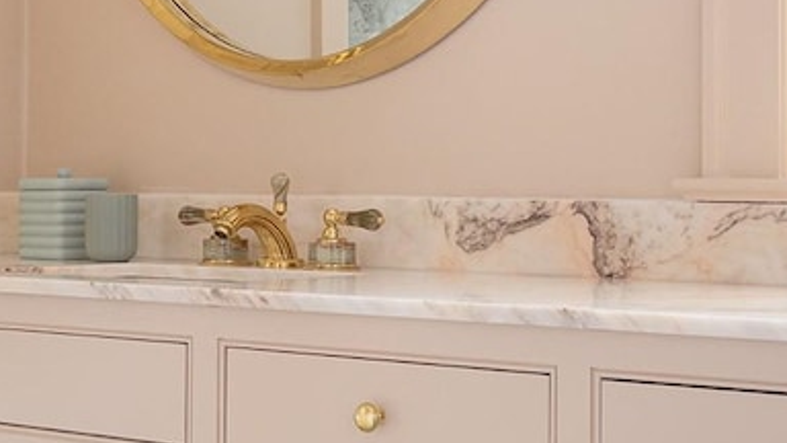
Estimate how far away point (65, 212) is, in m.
2.752
